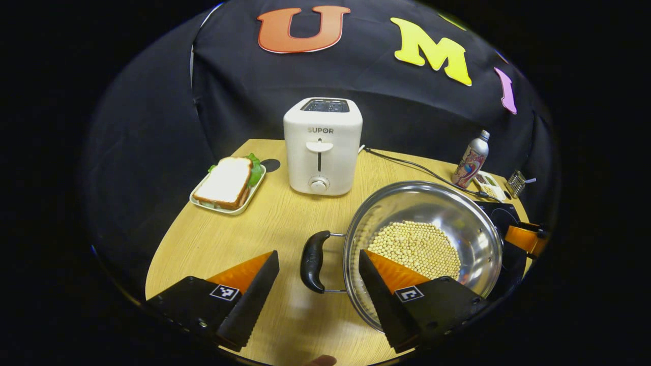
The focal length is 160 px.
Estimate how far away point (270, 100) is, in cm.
42.6
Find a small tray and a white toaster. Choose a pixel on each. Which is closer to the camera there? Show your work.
Small tray: at (238, 211), depth ~ 23.6 cm
White toaster: at (322, 121), depth ~ 19.8 cm
Depths: 19.8 < 23.6
Closer to the camera: white toaster
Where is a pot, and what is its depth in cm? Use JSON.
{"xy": [419, 201], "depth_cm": 23.7}
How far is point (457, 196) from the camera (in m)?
0.212
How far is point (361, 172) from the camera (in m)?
0.354
